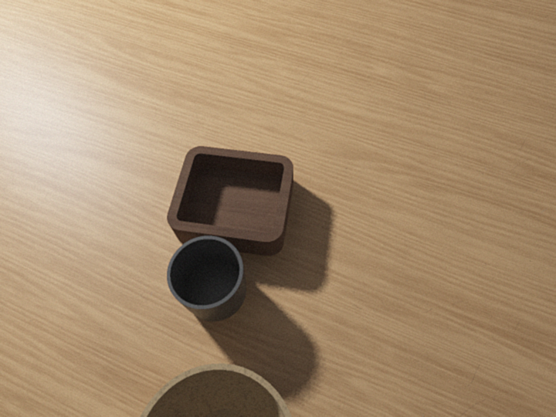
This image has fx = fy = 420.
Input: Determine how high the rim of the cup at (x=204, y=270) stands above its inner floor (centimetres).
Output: 4.1
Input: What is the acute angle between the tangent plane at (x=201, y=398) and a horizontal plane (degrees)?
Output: 54
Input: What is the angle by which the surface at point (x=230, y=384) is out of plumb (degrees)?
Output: 28
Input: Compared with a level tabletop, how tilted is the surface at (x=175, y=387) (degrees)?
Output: 81
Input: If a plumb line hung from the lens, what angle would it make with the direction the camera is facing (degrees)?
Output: 28
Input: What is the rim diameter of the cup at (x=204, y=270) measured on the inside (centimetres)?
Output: 4.5
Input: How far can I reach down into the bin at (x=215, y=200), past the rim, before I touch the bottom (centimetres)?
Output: 2.0
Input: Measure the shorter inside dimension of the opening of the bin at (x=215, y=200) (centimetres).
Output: 6.0
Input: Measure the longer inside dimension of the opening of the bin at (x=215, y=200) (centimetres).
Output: 7.1
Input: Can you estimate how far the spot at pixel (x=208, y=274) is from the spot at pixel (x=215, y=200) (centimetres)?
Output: 6.0
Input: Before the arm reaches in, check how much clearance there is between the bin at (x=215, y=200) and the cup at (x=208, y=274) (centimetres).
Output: 0.8
